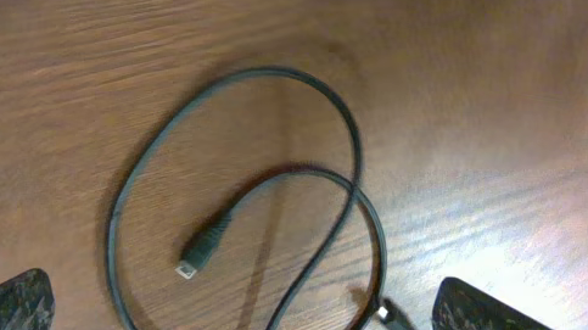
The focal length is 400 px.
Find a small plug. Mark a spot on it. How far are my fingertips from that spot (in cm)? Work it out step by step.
Where the fingertips would meet: at (248, 295), depth ≈ 9.5 cm
Small plug: at (203, 244), depth ≈ 24.6 cm
Forward = object depth - fingertip depth = 24.6 - 9.5 = 15.1 cm
Right of the fingertips ≈ -2.9 cm
Down from the fingertips ≈ 2.1 cm
Straight-line distance = √(forward² + right² + down²) = √(15.1² + (-2.9)² + 2.1²) = 15.5 cm
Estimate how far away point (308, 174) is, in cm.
26.9
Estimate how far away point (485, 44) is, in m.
0.31
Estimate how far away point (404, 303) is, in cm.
29.0
